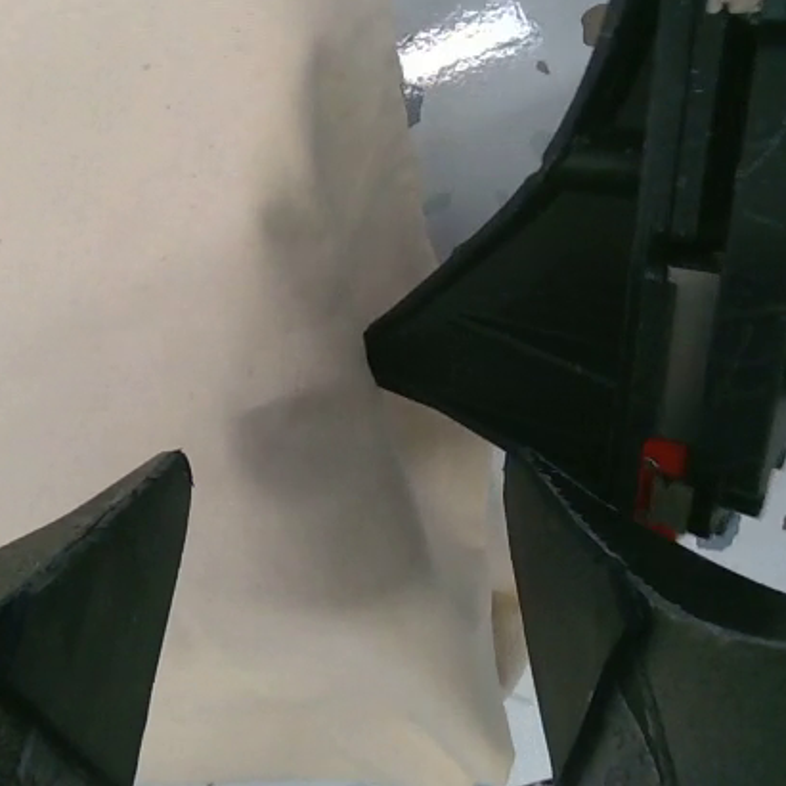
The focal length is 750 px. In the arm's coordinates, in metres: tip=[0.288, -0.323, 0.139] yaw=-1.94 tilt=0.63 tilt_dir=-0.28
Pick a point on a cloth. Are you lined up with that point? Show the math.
Cloth: at (90, 217)
Going straight down, the gripper lands at: (372, 374)
Offset right in the picture ≈ -0.082 m
Offset up in the picture ≈ 0.043 m
Picture right, in the arm's axes = (cos(yaw), sin(yaw)) = (cos(-1.94), sin(-1.94)) = (-0.361, -0.933)
Picture up, in the arm's axes = (-sin(yaw), cos(yaw)) = (0.933, -0.361)
Move = offset right × picture right + offset up × picture up = -0.082 × (-0.361, -0.933) + 0.043 × (0.933, -0.361) = (0.070, 0.061) m
New position = tip + move = (0.288, -0.323) + (0.070, 0.061) = (0.358, -0.262) m
Distance to move = √(0.070² + 0.061²) = 0.093 m
Lined up (within 0.02 m)? 0.093 ≥ 0.02, so no
